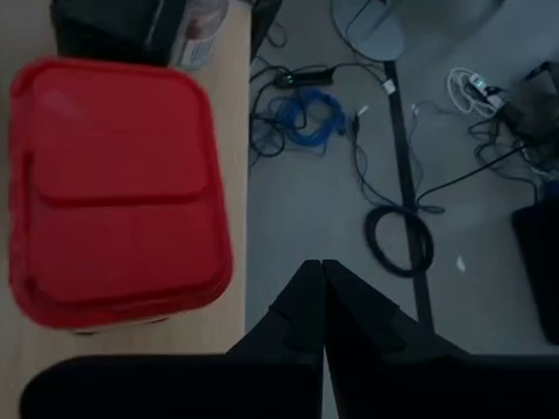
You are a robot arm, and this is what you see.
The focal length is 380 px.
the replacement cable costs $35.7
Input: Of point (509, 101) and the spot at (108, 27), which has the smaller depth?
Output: The spot at (108, 27).
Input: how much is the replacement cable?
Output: it's $35.7
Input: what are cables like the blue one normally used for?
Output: cables like that are normally used to carry data or power between devices.
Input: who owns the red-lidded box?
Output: can't tell from the photo.
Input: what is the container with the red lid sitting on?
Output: it's sitting on a light wooden surface.
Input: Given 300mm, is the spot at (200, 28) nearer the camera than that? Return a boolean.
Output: True
